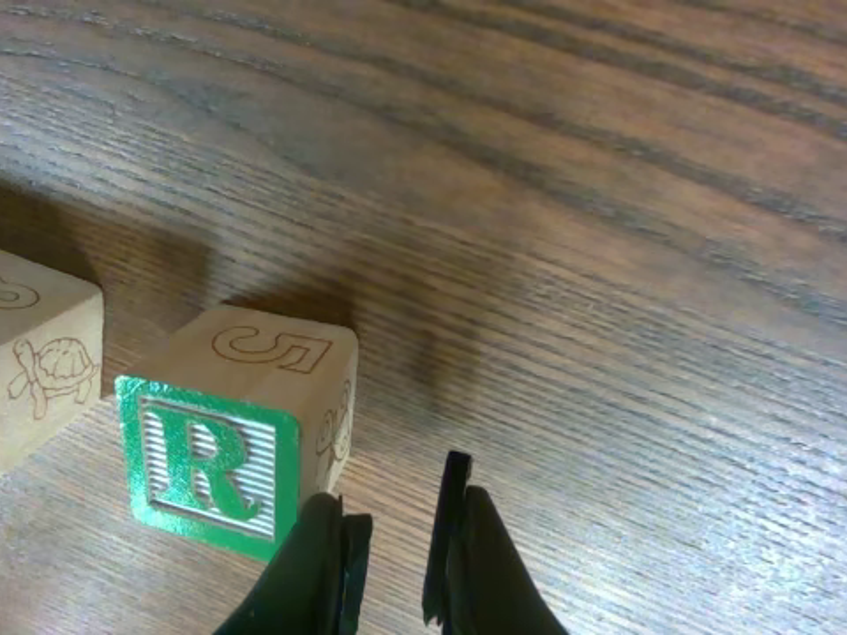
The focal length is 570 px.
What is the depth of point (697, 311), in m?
0.089
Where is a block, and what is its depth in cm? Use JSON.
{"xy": [239, 397], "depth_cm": 8.7}
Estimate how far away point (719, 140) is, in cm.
7.9
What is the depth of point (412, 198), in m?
0.094
